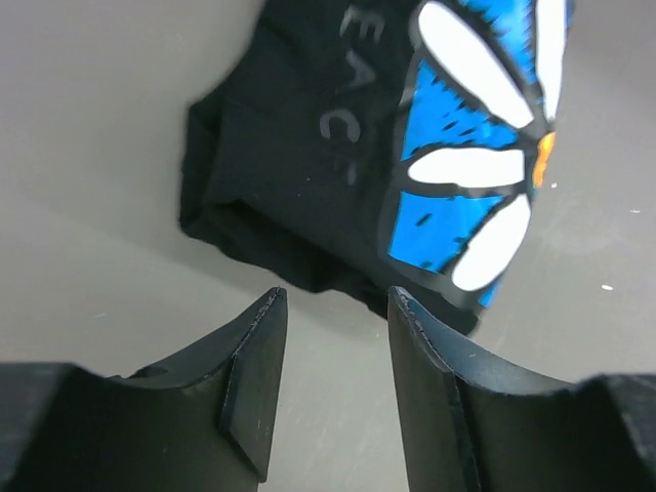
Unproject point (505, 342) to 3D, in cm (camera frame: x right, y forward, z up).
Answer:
(12.7, 29.2, -7.1)

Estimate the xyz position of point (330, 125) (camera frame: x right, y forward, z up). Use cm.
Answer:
(-0.2, 23.1, 7.0)

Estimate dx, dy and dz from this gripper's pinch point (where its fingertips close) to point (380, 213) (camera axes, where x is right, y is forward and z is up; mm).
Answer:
(24, 60, 36)

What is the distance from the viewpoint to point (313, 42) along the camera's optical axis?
9.15 inches

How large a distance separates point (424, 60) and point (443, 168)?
0.066m

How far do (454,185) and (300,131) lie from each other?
0.091m

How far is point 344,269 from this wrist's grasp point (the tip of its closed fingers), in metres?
0.071

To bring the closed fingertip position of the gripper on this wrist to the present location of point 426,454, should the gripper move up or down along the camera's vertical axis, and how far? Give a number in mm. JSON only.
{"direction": "down", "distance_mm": 26}

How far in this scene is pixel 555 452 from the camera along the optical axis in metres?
0.042

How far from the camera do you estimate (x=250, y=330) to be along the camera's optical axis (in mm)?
102

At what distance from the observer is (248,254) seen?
0.757 ft

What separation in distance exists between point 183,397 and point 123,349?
9.00 inches

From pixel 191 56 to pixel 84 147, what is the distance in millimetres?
85

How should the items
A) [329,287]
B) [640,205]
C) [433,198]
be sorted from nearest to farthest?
[433,198] < [329,287] < [640,205]

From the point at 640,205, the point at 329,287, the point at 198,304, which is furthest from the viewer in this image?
the point at 640,205

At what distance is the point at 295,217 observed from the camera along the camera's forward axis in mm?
216

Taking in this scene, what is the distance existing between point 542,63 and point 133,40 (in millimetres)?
238

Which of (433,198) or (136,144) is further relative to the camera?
(136,144)

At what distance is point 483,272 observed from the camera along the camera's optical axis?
0.669ft

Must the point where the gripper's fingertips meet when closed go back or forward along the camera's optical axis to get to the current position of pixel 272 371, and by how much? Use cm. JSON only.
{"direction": "back", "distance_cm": 2.7}

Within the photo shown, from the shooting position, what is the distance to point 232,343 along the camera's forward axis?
92 millimetres

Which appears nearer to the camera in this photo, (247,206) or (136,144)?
(247,206)

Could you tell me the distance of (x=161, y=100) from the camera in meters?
0.245

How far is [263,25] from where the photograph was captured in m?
0.234

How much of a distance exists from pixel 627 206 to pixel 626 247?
0.031 m

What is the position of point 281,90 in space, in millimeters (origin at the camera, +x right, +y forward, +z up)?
(-30, 232, 91)

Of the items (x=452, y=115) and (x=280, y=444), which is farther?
(x=280, y=444)
